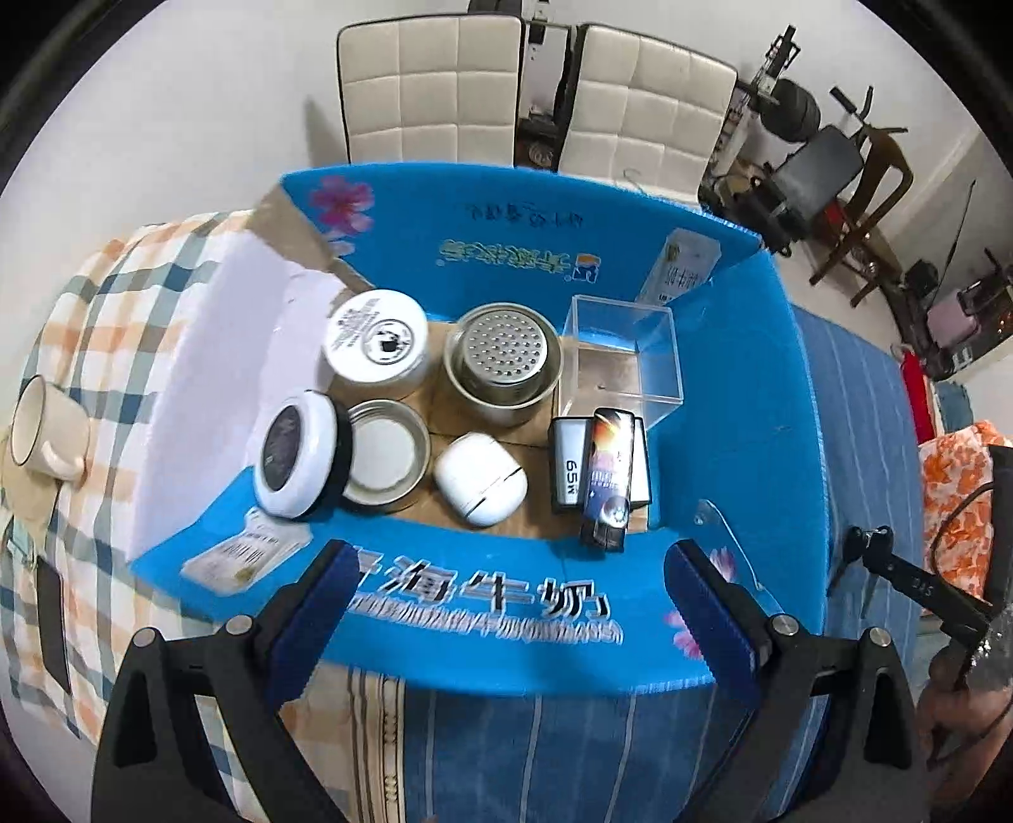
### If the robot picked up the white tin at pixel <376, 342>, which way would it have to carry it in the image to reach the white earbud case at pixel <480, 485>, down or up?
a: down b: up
a

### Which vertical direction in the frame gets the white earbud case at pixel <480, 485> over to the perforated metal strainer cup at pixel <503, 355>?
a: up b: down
a

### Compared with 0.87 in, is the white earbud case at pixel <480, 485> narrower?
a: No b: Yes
a

